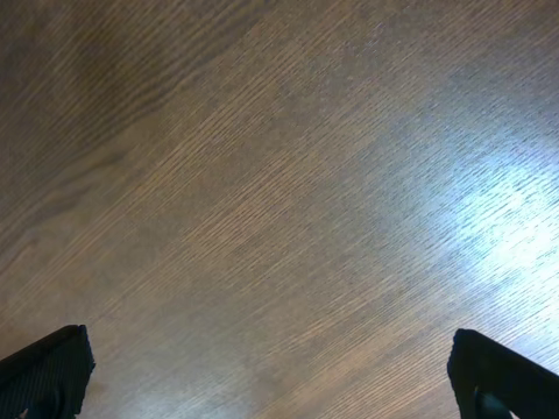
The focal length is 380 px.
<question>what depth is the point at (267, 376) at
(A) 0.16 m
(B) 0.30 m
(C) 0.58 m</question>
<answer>B</answer>
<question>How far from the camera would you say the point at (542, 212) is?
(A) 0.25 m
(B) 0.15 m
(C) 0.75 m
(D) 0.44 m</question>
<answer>A</answer>
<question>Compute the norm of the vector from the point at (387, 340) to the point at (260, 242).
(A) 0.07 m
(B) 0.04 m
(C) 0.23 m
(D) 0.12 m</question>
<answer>D</answer>
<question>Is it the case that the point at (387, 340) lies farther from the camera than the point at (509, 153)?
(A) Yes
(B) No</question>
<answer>A</answer>
